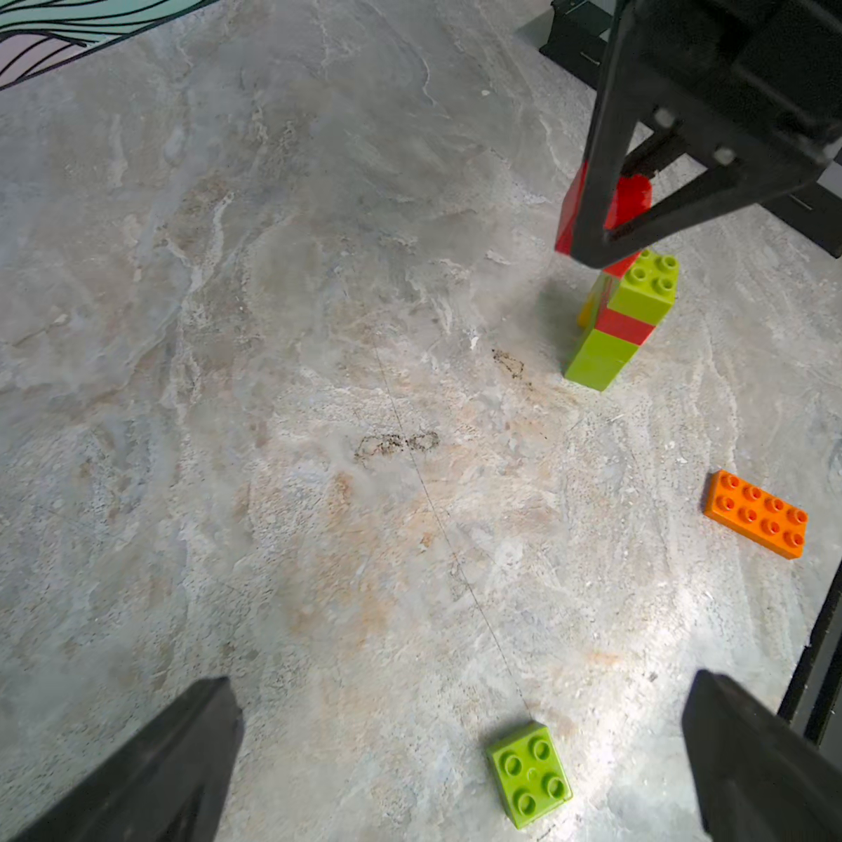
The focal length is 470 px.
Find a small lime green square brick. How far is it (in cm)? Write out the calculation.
Location: (535, 787)
Edge pixels: (499, 786), (560, 763)
Span in the image = sqrt((560 - 499)^2 + (786 - 763)^2) = 65 px
Actual span ≈ 3.4 cm
Distance = focal length * actual span / span in the image = 470 * 3.4 / 65 = 24.6 cm
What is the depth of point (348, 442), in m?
0.309
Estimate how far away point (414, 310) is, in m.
0.354
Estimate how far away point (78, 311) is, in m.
0.321
